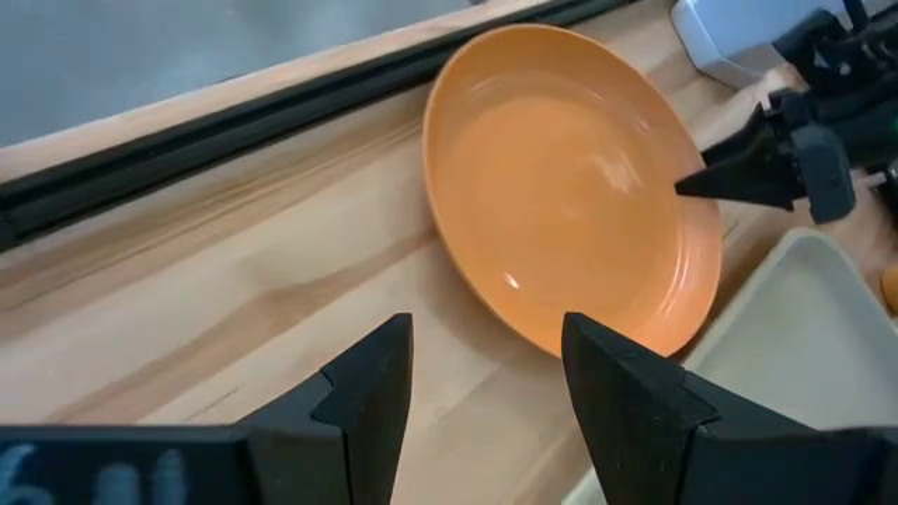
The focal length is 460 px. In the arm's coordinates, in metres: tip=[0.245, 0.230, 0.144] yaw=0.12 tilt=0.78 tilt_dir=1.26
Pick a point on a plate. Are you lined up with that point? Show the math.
Plate: pixel (563, 183)
Going straight down, the gripper lands at: (363, 382)
Error right in the picture ≈ 0.142 m
Error up in the picture ≈ 0.149 m
Picture right, in the arm's axes = (cos(yaw), sin(yaw)) = (cos(0.12), sin(0.12)) = (0.993, 0.120)
Picture up, in the arm's axes = (-sin(yaw), cos(yaw)) = (-0.120, 0.993)
Move = error right × picture right + error up × picture up = 0.142 × (0.993, 0.120) + 0.149 × (-0.120, 0.993) = (0.123, 0.165) m
Goal = tip + move = (0.245, 0.230) + (0.123, 0.165) = (0.368, 0.395) m
Distance to move = √(0.123² + 0.165²) = 0.206 m
Lined up (within 0.02 m)? 0.206 ≥ 0.02, so no
